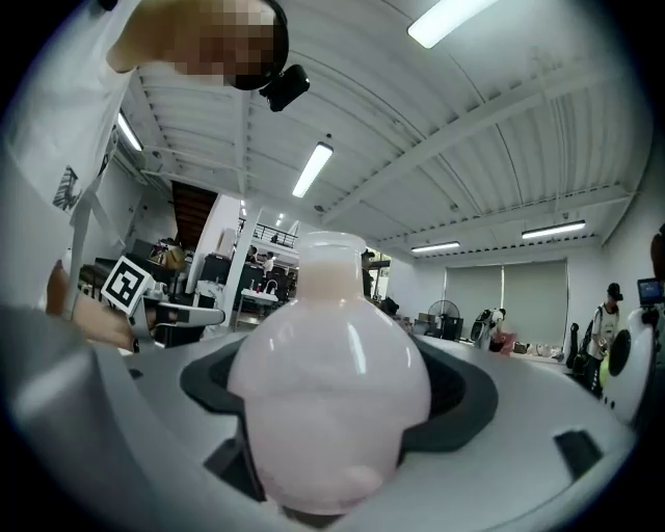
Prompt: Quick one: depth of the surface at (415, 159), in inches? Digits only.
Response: 54.9

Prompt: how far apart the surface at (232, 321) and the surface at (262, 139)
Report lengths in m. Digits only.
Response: 3.355

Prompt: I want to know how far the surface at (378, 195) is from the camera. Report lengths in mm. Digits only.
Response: 2464

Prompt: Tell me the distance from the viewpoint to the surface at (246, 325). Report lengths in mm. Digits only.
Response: 2942

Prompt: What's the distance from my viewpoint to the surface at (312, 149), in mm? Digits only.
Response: 1779

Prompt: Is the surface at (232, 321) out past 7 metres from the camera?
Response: no

